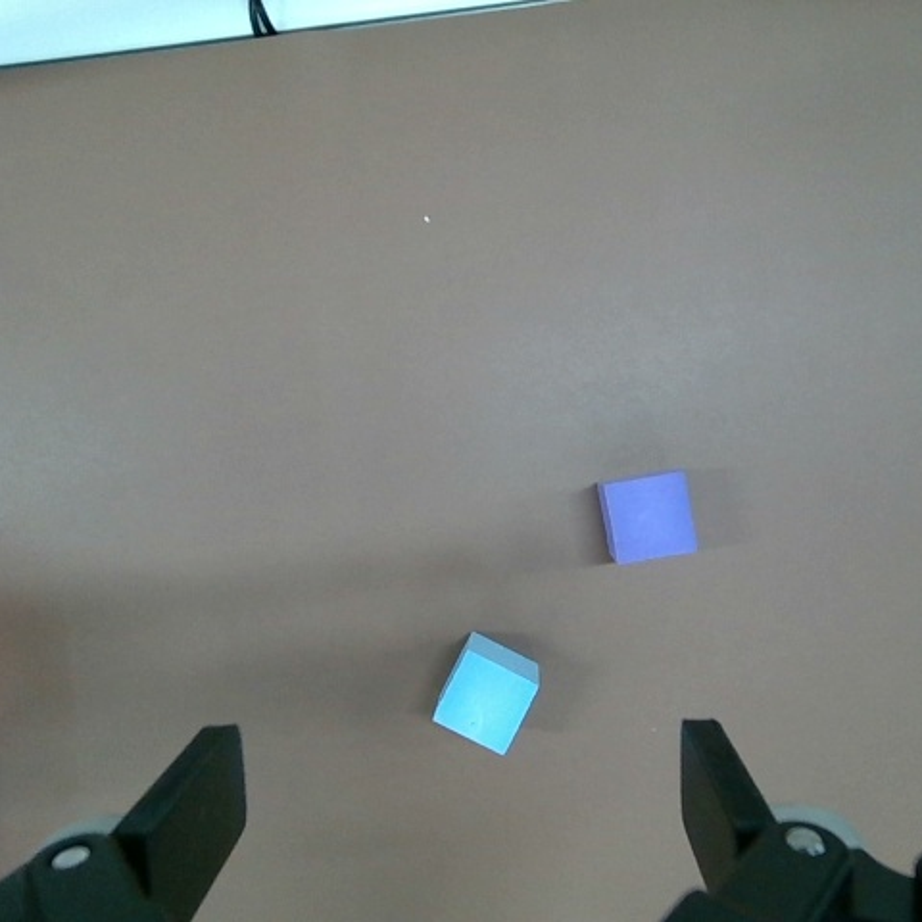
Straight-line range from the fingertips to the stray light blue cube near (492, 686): 0.395 meters.
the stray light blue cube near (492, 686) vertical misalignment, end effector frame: 0.147 meters down.
